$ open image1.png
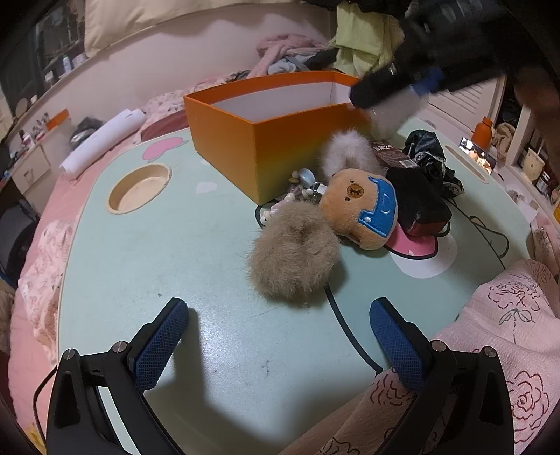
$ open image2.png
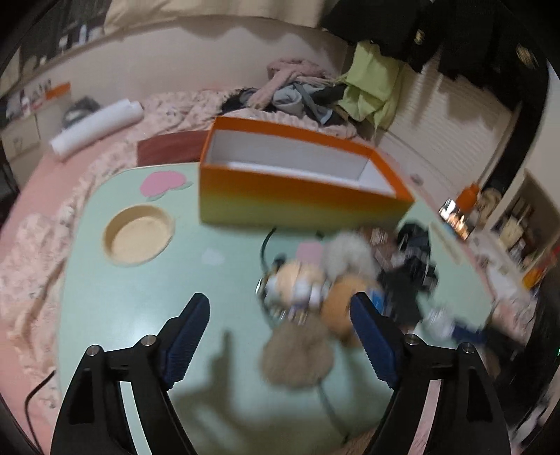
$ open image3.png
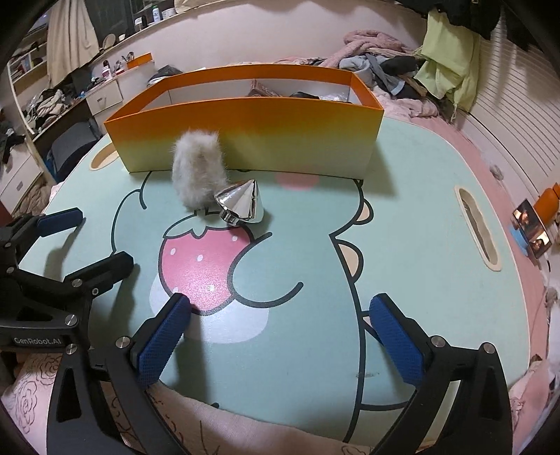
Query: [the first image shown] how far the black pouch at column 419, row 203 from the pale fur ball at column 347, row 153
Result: 6.5 cm
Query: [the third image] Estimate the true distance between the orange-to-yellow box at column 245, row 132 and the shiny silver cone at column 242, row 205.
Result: 5.5 cm
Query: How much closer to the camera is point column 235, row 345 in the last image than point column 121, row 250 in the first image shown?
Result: 3.2 cm
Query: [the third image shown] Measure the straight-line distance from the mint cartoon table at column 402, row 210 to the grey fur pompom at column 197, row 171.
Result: 15.3 cm
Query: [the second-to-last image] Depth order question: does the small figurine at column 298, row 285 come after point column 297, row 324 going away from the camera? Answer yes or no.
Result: Yes
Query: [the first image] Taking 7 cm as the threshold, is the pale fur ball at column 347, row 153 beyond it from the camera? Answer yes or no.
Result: Yes
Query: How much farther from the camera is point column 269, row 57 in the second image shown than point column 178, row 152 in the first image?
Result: 71.6 cm
